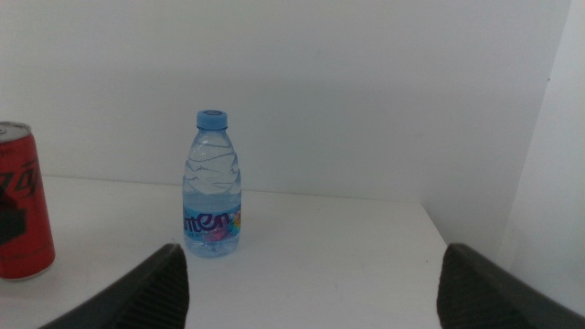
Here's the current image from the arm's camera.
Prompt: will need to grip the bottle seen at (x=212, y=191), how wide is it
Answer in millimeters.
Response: roughly 61 millimeters

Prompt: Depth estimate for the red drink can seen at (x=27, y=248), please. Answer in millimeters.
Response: Roughly 405 millimeters.

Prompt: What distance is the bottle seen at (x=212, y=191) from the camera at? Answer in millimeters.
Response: The depth is 447 millimeters.

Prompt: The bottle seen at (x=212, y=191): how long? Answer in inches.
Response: Around 6.5 inches, longest side.

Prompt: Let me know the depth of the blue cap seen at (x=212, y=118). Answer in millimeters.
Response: It's 433 millimeters away.

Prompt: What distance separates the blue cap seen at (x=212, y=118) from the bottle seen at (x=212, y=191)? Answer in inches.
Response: Estimated: 3.1 inches.

